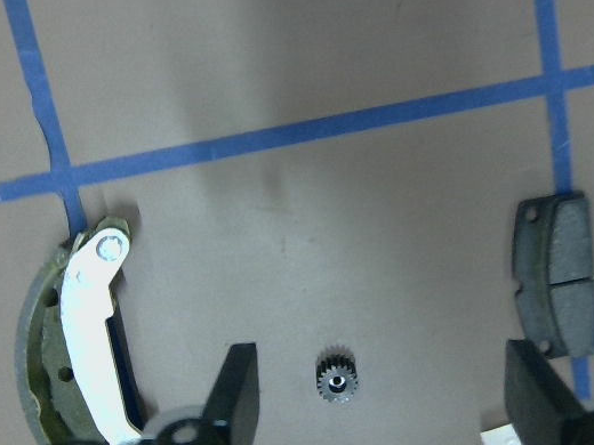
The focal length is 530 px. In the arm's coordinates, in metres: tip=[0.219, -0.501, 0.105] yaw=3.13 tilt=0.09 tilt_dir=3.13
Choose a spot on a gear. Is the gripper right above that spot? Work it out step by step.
Gear: pixel (337, 377)
Where the gripper would land: (346, 262)
Error right in the picture ~ -0.005 m
Error up in the picture ~ -0.060 m
Picture right, in the arm's axes = (cos(yaw), sin(yaw)) = (cos(3.13), sin(3.13)) = (-1.000, 0.012)
Picture up, in the arm's axes = (-sin(yaw), cos(yaw)) = (-0.012, -1.000)
Move = error right * picture right + error up * picture up = -0.005 * (-1.000, 0.012) + (-0.060) * (-0.012, -1.000) = (0.006, 0.060) m
Target = tip + move = (0.219, -0.501) + (0.006, 0.060) = (0.225, -0.441) m
Distance to move = sqrt(0.006**2 + 0.060**2) = 0.060 m
Lined up (within 0.02 m)? 0.060 >= 0.02, so no
